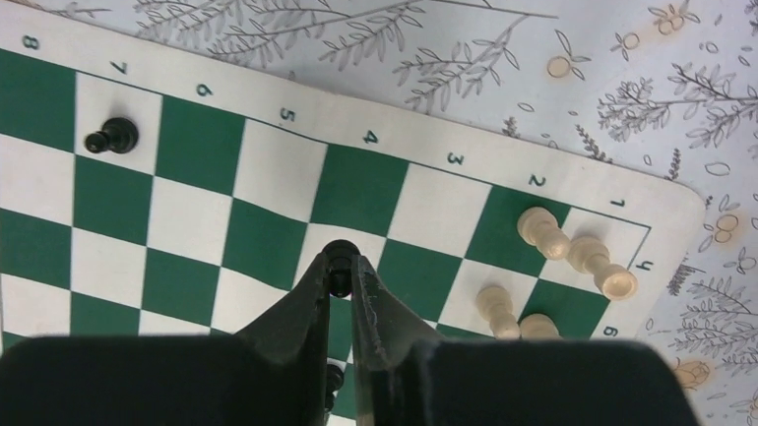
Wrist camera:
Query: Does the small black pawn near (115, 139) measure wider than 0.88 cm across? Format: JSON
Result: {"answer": true}
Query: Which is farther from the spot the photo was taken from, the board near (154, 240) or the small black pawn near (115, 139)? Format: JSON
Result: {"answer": "board"}
